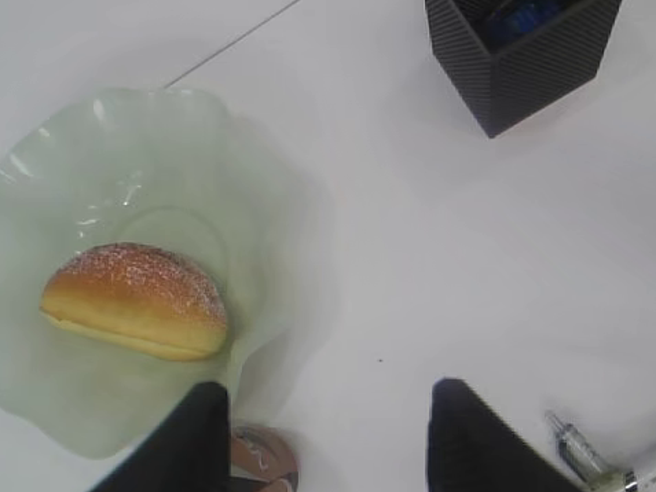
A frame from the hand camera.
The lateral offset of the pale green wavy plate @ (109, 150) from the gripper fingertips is one hundred thirty-seven millimetres to the left.
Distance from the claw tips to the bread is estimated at two hundred seventy-six millimetres.
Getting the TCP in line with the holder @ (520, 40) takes eighty-nine millimetres to the right and fifty-one millimetres up.
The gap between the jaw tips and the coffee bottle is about two hundred thirty-six millimetres.
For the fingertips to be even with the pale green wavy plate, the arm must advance three hundred thirty millimetres.
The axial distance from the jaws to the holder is two hundred twenty millimetres.
